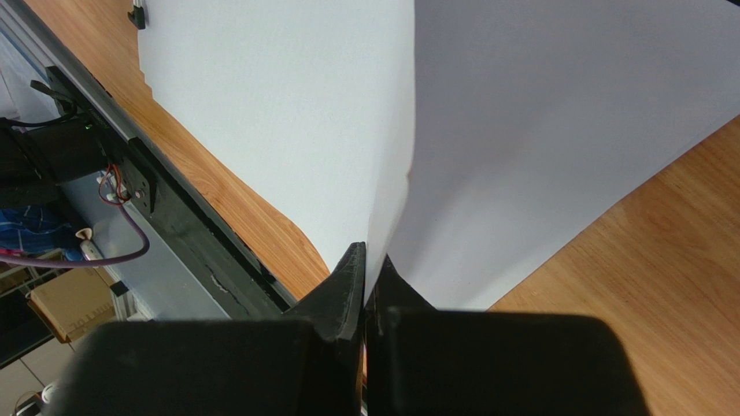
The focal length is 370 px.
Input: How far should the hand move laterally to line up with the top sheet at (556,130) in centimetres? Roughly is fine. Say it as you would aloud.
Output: seven centimetres to the right
